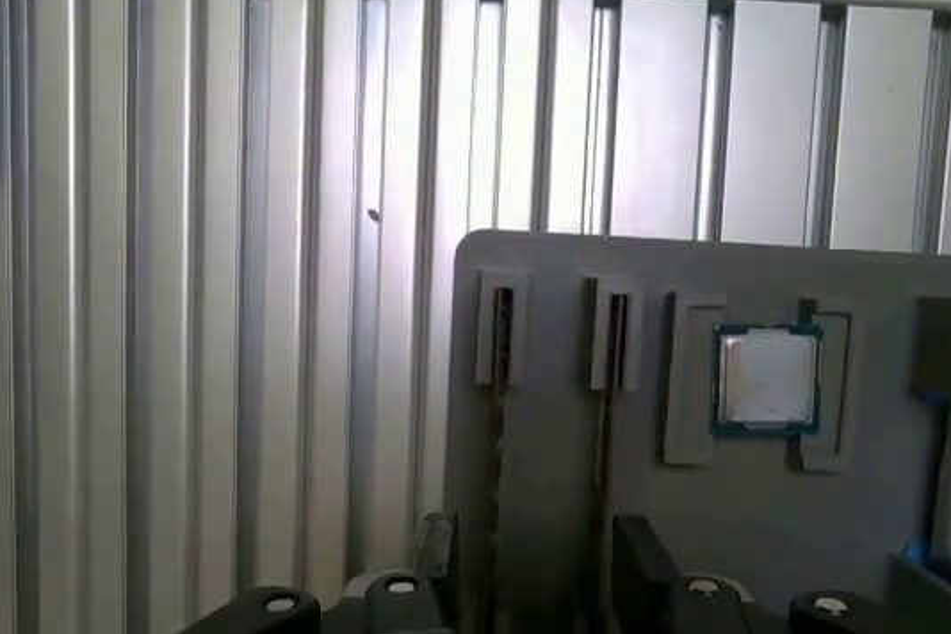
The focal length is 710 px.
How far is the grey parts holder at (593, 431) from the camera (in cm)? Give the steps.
True size: about 17.1 cm
Opposite edges: (447, 467), (931, 491)
Size in the image = sqrt((931 - 447)^2 + (491 - 467)^2) = 485 px
Distance = focal length * true size / size in the image = 710 * 17.1 / 485 = 25.0 cm
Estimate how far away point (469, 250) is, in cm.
23.9
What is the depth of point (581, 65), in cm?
24.2
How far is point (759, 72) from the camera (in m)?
0.243
